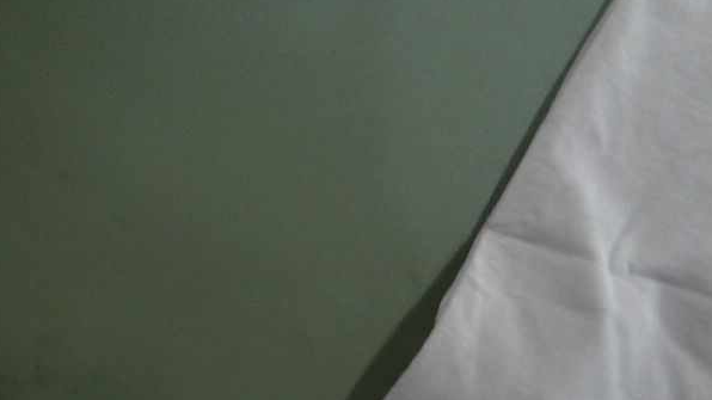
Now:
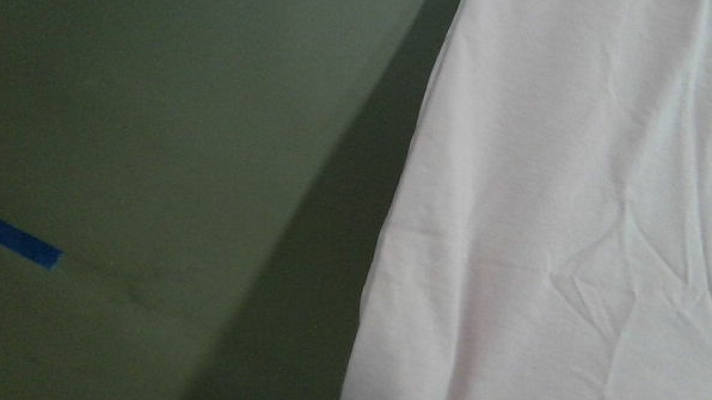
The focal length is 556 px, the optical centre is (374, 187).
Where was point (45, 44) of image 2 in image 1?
out of view
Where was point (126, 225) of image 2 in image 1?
[22, 284]
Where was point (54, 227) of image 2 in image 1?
out of view
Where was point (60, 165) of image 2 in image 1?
out of view
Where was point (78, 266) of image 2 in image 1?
out of view
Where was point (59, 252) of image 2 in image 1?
out of view
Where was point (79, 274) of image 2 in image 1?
out of view
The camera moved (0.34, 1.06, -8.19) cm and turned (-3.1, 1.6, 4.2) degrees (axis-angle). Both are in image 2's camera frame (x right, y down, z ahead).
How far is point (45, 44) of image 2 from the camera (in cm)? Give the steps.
In image 1: out of view, so can't triangulate
Estimated depth ≈ 24.5 cm
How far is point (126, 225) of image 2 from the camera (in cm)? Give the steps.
In image 1: (22, 284)
Lens distortion: small
Without the rotation = (22, 284) rotated by (3.1, -1.6, -4.2) degrees = (10, 281)
Disparity in x = 10 − 126 = -116 px
Pixels from centre = 10 − 374 = -364 px
Depth = (focal length × move right − pixels from centre × move ahead) / disparity = (556 × 0.34 − (-364) × (-8.19)) / (-116) = (189.04 − 2981.16) / (-116) = -2792.12 / (-116) = 24.1 cm
